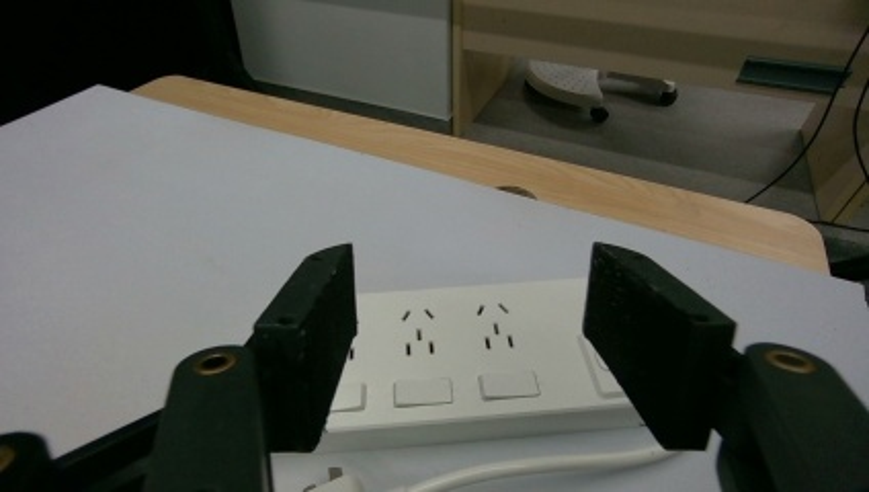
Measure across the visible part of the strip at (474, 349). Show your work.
True size ≈ 8.5 cm
Edges: (470, 288), (480, 437)
Size in pixels = √((480 - 470)² + (437 - 288)²) = 149 px
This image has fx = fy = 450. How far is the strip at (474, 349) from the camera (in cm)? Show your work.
Distance = focal length · true size / size in pixels = 450 · 8.5 / 149 = 25.7 cm
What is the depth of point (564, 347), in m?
0.24
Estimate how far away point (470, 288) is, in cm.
27.4
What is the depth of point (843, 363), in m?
0.26
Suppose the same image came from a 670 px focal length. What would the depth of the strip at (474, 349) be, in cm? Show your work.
Distance = focal length · true size / size in pixels = 670 · 8.5 / 149 = 38.2 cm
